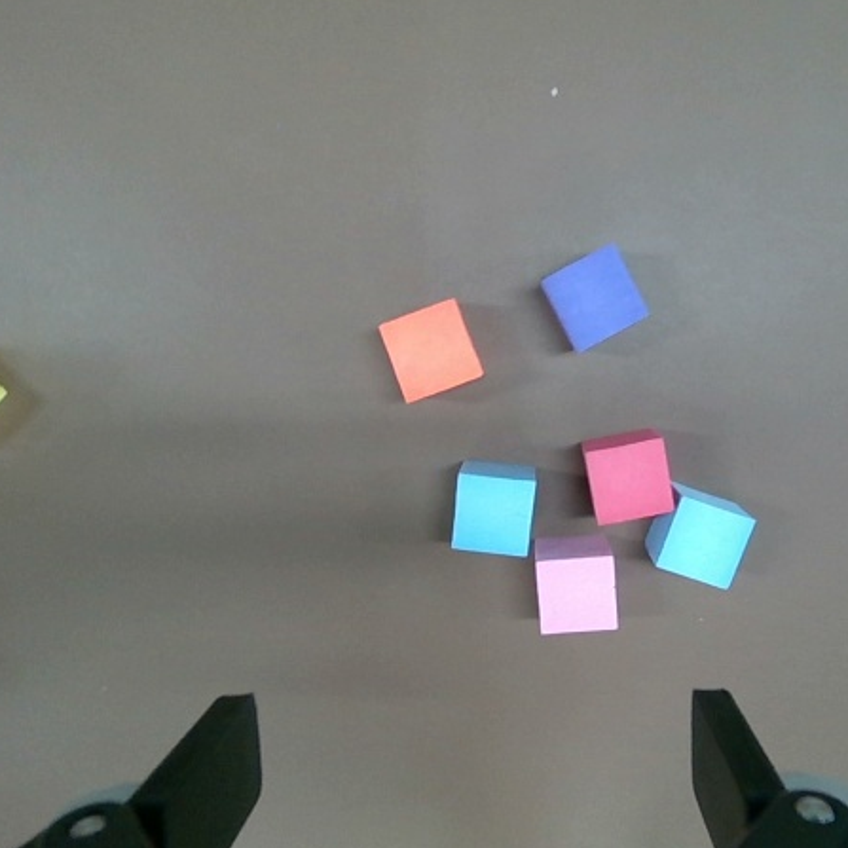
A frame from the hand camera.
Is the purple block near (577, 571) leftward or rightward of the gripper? right
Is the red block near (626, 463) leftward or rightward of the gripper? right
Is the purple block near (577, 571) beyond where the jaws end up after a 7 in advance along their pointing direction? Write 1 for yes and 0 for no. 1
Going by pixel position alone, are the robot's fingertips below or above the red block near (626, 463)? below
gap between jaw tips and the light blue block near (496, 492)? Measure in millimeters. 394 mm
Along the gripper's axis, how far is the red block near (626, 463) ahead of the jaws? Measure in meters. 0.39 m
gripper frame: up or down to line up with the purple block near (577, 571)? down
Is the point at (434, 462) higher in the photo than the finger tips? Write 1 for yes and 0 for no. 1
